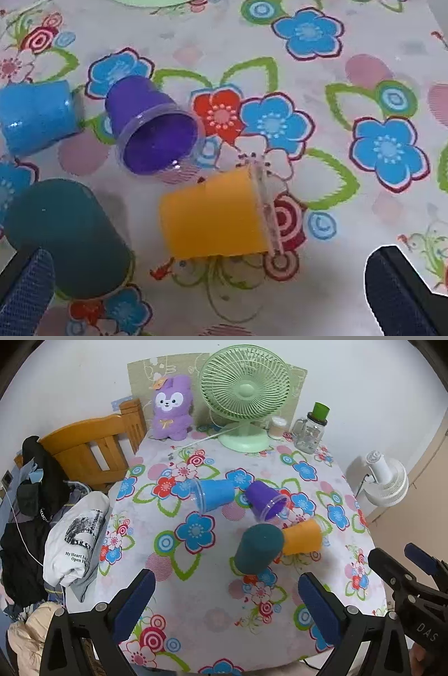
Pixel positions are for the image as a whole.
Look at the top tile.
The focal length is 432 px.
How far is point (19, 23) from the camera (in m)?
0.540
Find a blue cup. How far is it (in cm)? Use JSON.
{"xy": [34, 117], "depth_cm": 37.0}
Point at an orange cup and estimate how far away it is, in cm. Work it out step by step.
Position in the image: (217, 222)
Endpoints: (159, 218), (273, 207)
Size in the image = √((273 - 159)² + (218 - 207)²) = 115 px
Real size ≈ 8.2 cm
Depth = focal length × real size / size in the image = 432 × 8.2 / 115 = 30.8 cm
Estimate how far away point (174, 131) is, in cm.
38.8
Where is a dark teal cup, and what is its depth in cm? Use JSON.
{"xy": [70, 240], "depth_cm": 24.6}
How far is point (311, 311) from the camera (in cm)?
30.5
